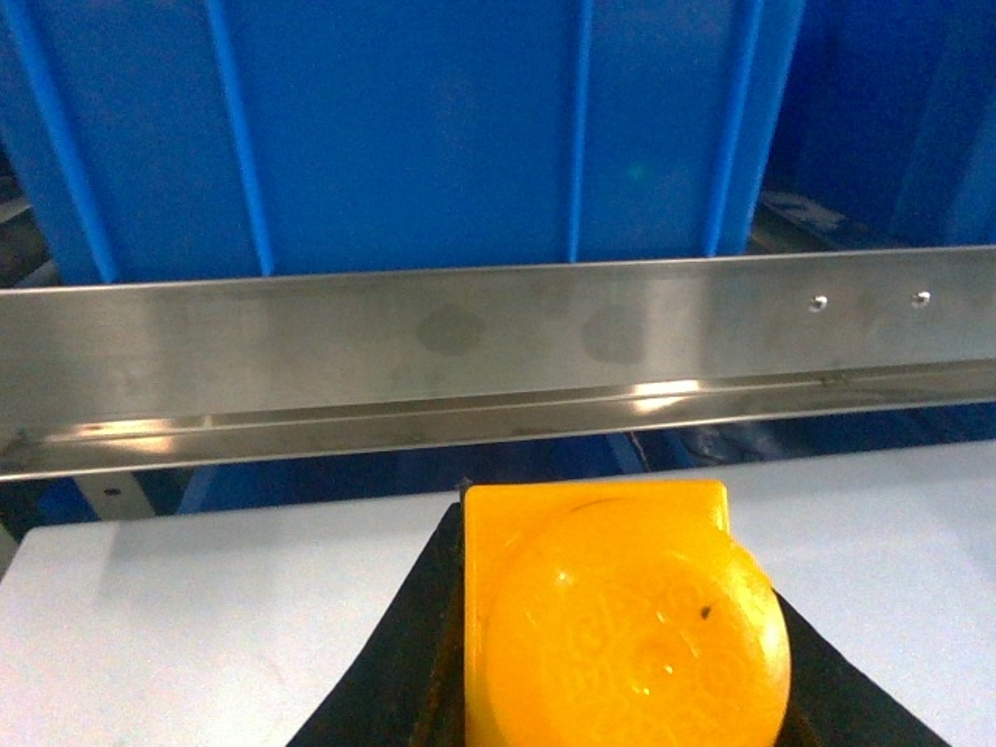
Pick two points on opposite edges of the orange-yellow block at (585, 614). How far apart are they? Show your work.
Real span ≈ 3.2 cm
Endpoints: (465, 615), (779, 613)
Span in pixels = sqrt((779 - 465)^2 + (615 - 613)^2) = 314 px
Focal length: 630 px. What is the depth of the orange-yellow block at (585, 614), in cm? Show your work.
Distance from the camera = focal length * real span / span in pixels = 630 * 3.2 / 314 = 6.4 cm
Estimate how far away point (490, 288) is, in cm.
28.5
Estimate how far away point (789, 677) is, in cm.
6.3
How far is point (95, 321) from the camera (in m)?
0.271
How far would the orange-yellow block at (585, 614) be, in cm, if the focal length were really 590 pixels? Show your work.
Distance from the camera = focal length * real span / span in pixels = 590 * 3.2 / 314 = 6.0 cm
